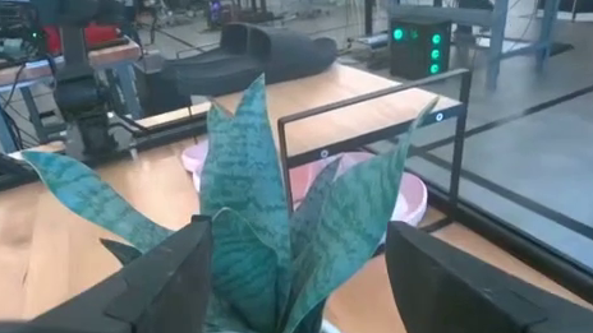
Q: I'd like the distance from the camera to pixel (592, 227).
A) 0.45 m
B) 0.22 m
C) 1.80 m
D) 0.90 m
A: C) 1.80 m
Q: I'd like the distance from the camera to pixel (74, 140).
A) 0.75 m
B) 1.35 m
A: A) 0.75 m
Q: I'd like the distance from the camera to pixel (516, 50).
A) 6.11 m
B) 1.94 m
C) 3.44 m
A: C) 3.44 m
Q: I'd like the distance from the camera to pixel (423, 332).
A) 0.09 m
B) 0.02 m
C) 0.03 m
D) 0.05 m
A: A) 0.09 m
